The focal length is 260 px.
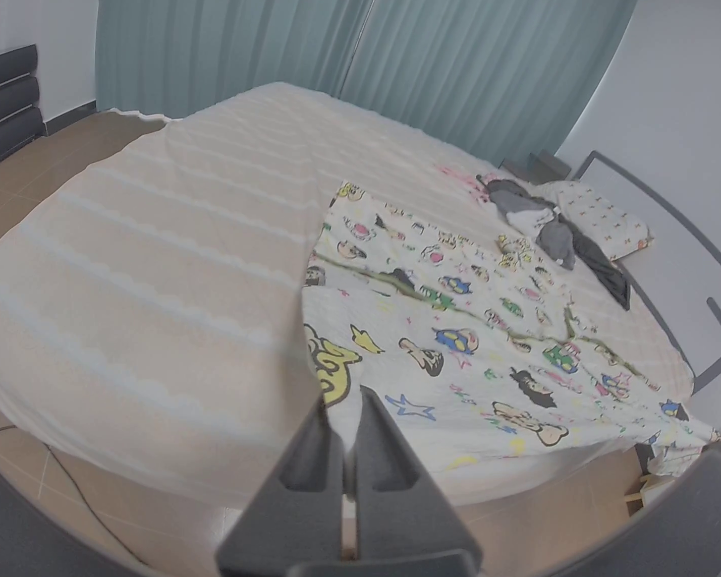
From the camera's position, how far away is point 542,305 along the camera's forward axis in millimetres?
443

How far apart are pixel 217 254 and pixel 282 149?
0.353 meters

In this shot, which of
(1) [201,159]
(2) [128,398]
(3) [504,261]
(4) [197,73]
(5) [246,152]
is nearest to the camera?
(2) [128,398]

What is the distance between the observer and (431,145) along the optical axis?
105.8cm

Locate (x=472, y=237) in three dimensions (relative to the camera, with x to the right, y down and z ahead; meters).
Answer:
(0.243, -0.105, 0.536)

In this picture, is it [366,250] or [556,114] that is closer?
[366,250]

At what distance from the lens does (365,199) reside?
1.418 ft

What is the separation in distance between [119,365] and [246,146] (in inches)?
18.31

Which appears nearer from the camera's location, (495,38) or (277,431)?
(277,431)

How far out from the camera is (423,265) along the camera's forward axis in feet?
1.281

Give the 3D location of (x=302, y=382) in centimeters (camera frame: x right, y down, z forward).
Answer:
(-4.8, 7.9, 21.4)

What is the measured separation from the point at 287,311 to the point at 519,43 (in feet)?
6.485

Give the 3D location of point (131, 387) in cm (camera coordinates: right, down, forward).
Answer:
(-16.9, 8.1, 15.2)

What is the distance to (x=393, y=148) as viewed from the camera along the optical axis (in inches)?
30.80

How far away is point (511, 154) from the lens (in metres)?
1.640

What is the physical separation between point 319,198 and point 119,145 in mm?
1502

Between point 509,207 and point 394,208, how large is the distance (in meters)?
0.425

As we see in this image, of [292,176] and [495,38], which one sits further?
[495,38]

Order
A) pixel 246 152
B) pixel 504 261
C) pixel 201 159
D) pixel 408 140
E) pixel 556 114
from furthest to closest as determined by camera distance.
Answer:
pixel 556 114, pixel 408 140, pixel 504 261, pixel 246 152, pixel 201 159

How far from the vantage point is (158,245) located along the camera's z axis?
23.6 cm

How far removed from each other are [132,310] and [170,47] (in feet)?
5.884

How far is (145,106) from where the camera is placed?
112.8cm

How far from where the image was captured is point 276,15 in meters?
0.884
